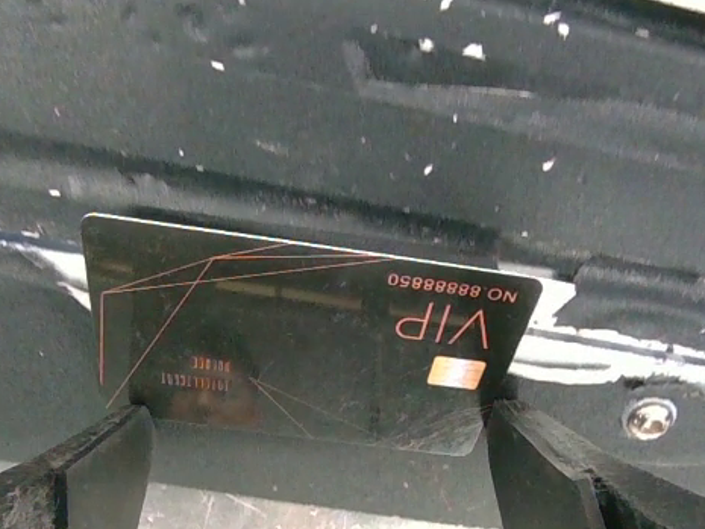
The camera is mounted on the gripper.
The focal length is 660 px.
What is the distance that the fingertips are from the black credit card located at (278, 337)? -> 1.0 in
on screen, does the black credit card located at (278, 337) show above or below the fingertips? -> above
